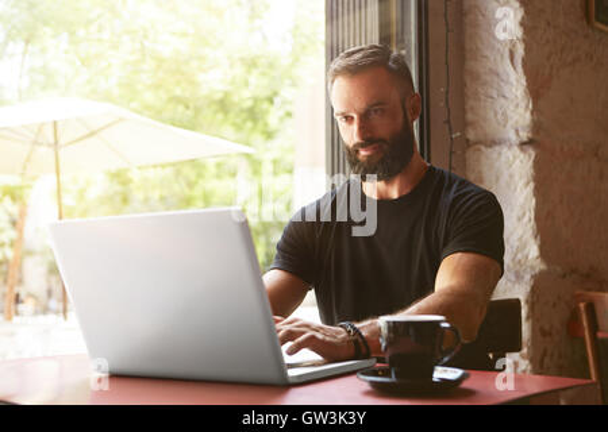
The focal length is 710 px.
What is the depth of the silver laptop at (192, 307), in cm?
85.2
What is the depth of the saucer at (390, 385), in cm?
77.6
